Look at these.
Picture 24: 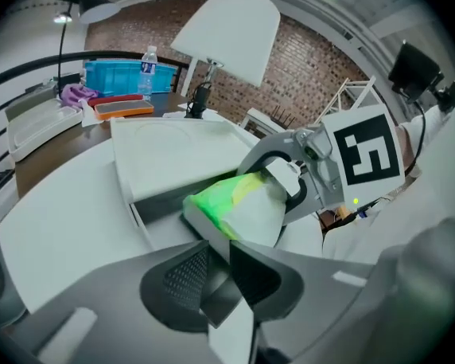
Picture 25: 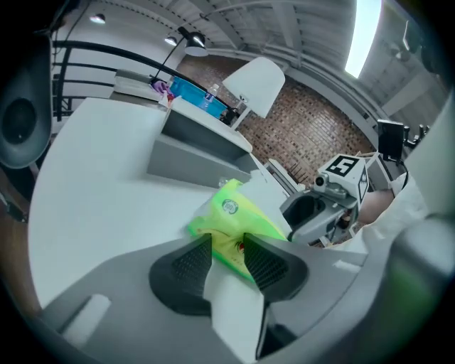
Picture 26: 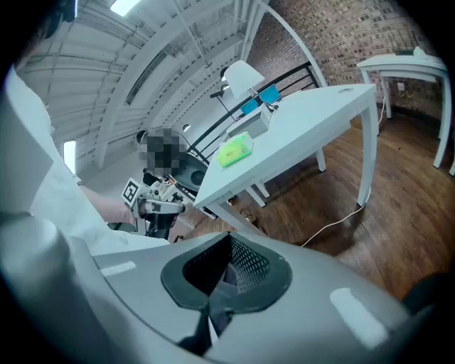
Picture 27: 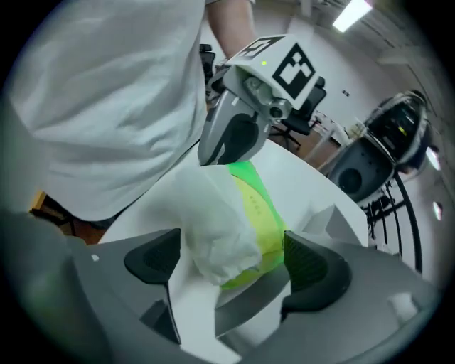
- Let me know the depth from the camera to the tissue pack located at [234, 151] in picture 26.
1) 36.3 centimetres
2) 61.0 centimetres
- 1
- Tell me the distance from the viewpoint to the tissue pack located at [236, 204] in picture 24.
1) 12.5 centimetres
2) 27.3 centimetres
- 1
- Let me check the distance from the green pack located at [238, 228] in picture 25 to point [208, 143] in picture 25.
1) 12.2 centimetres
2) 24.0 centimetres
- 2
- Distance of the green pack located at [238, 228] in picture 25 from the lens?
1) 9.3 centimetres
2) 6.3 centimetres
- 1
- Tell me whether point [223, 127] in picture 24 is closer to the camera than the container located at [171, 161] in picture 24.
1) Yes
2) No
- 2
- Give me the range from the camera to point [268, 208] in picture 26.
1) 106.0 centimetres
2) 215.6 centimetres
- 1
